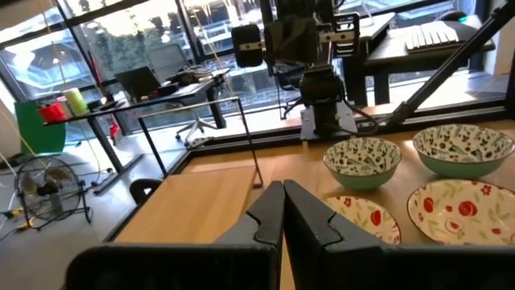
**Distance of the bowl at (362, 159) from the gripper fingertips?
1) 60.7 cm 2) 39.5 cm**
2

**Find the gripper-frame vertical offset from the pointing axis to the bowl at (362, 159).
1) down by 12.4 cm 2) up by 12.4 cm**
1

